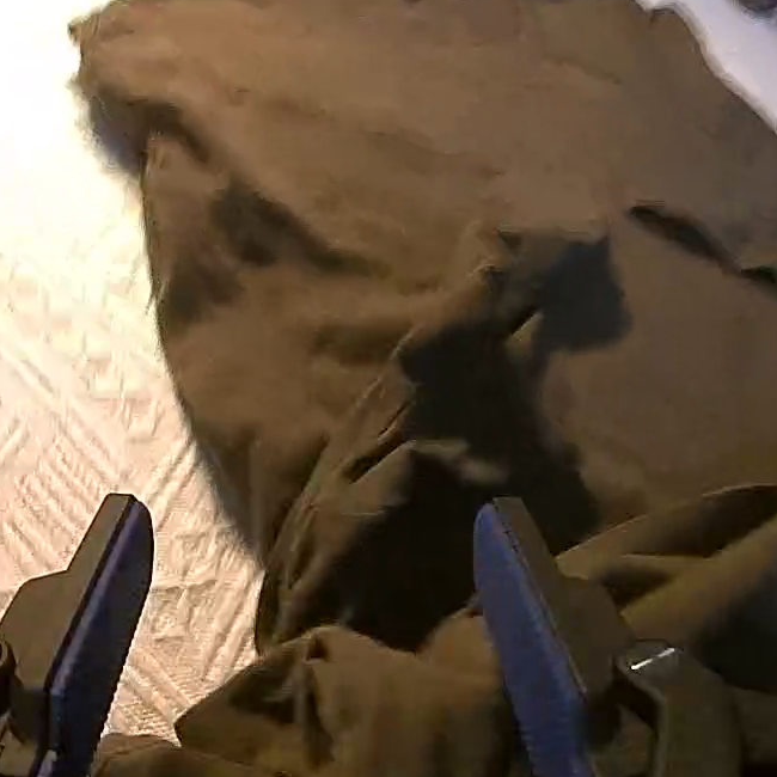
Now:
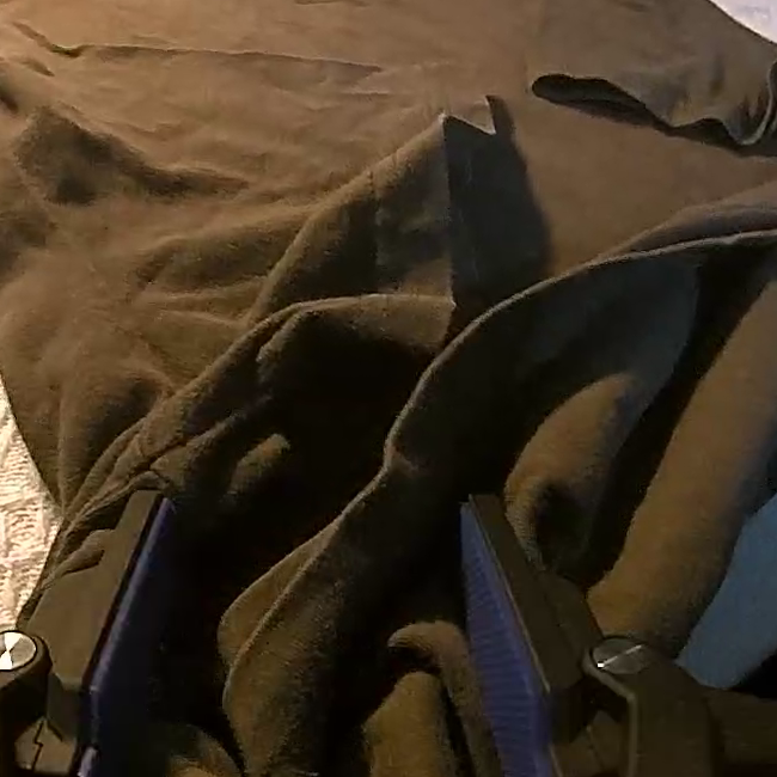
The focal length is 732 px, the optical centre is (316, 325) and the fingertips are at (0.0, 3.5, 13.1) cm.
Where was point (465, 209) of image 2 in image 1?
[559, 324]
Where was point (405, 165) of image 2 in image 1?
[516, 273]
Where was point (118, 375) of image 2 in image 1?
[295, 439]
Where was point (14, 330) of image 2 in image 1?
[201, 381]
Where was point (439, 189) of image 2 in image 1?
[540, 302]
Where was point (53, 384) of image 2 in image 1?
[241, 440]
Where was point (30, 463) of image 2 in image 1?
[208, 501]
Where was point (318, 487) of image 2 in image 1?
[446, 567]
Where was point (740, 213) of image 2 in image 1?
out of view
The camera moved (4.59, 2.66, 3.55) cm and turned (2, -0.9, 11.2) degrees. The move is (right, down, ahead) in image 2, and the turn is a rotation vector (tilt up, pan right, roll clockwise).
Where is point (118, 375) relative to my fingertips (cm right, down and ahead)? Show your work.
In image 1: (295, 439)
Lens distortion: small
With the camera's turn undone = (295, 439) rotated by (-2, 0.9, -11.2) degrees = (332, 466)
Parallax in x = 332 − 118 = 214 px
Pixels from centre = 332 − 316 = 16 px
Depth = (focal length × move right − pixels from centre × move ahead) / parallax = (732 × 4.59 − 16 × 3.55) / 214 = (3359.88 − 56.8) / 214 = 3303.08 / 214 = 15.4 cm
Right of the camera = (x − centre x) × depth / focal length = (118 − 316) × 15.4 / 732 = -4.2 cm
Down from the camera = (y − centre y) × depth / focal length = (375 − 325) × 15.4 / 732 = 1.1 cm
From the fingertips = (right, down, depth) − fingertips = (-4.2, 1.1, 15.4) − (0.0, 3.5, 13.1) = (-4.2, -2.4, 2.3) cm
Is that point where the fingertips would close? no
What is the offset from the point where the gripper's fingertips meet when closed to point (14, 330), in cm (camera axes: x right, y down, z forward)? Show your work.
In image 1: (201, 381)
Lens distortion: too large to triangulate
Depth by eye ≈ 16.0 cm
Right of the camera ≈ -7.0 cm
Down from the camera ≈ 0.1 cm
From the fingertips = (right, down, depth) − fingertips = (-7.0, 0.1, 16.0) − (0.0, 3.5, 13.1) = (-7.0, -3.4, 2.9) cm
Is that point where the fingertips would close? no
